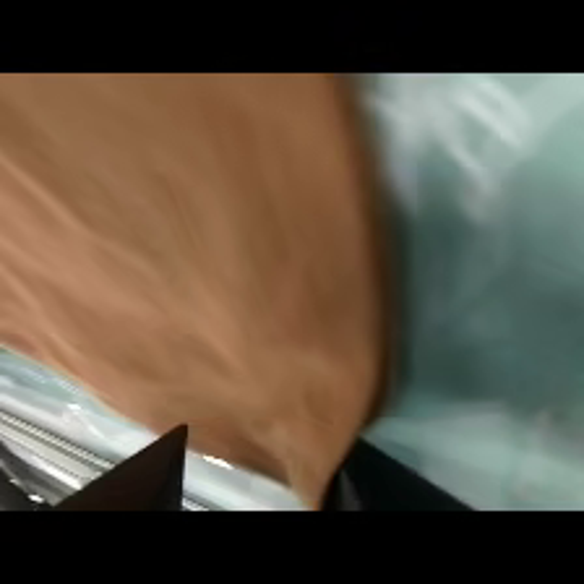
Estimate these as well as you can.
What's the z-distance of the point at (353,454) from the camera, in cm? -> 16.8 centimeters
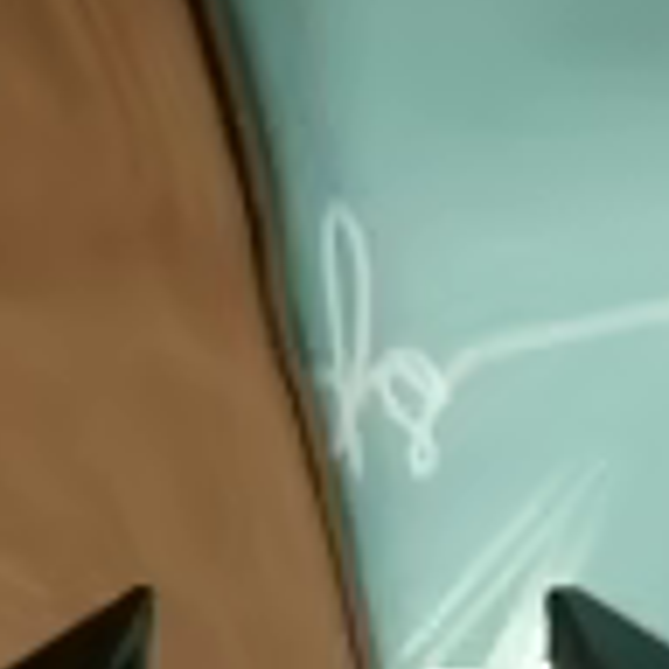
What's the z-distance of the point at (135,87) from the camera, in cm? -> 25.5 centimeters
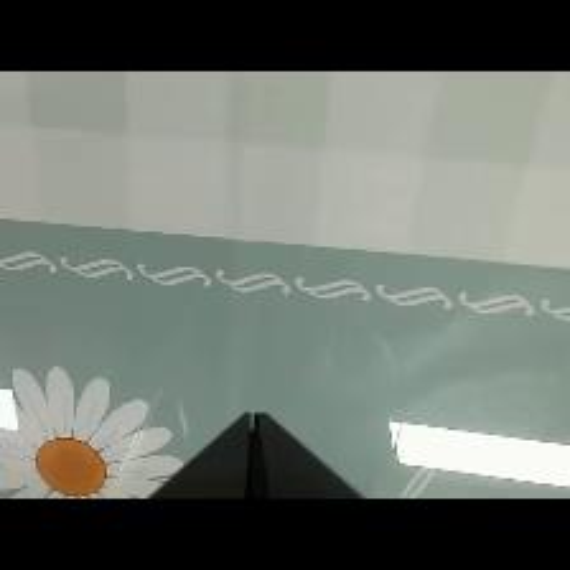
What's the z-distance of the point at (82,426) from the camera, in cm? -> 31.8 centimeters
